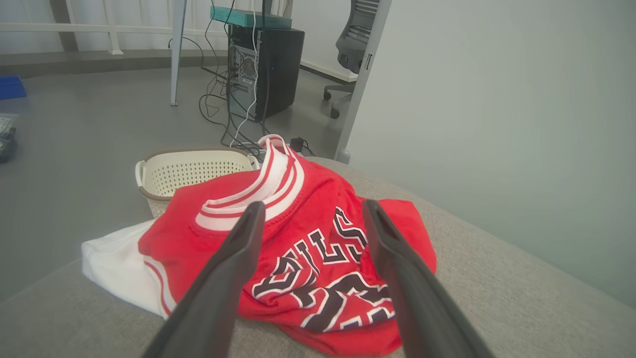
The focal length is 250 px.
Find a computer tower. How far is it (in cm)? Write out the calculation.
Position in the image: (279, 41)
Endpoints: (260, 119), (266, 28)
Span in pixels = sqrt((266 - 260)**2 + (119 - 28)**2) = 91 px
Physical span ~ 45.6 cm
Distance from the camera = focal length * physical span / span in pixels = 250 * 45.6 / 91 = 125.3 cm
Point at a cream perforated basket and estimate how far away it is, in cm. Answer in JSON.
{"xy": [173, 169], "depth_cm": 76.0}
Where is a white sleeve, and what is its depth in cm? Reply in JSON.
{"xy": [113, 266], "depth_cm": 18.2}
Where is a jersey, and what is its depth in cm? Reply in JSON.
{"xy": [314, 291], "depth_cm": 17.4}
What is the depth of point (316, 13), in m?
2.530
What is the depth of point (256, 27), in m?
1.060
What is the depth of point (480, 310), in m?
0.210
